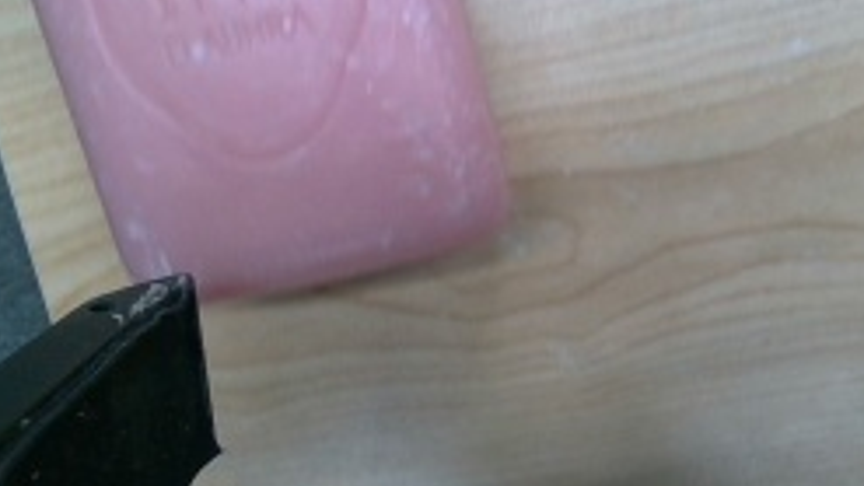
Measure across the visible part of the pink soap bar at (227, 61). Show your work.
Real size ~ 5.1 cm
Edge pixels: (66, 100), (464, 5)
Apparent size = sqrt((464 - 66)**2 + (100 - 5)**2) = 409 px
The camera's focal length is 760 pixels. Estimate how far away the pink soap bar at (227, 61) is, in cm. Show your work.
Depth = focal length * real size / apparent size = 760 * 5.1 / 409 = 9.5 cm
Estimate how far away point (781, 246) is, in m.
0.125
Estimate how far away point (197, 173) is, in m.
0.095
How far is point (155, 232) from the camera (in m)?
0.097
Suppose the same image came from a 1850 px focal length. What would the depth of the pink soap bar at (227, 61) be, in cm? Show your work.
Depth = focal length * real size / apparent size = 1850 * 5.1 / 409 = 23.1 cm
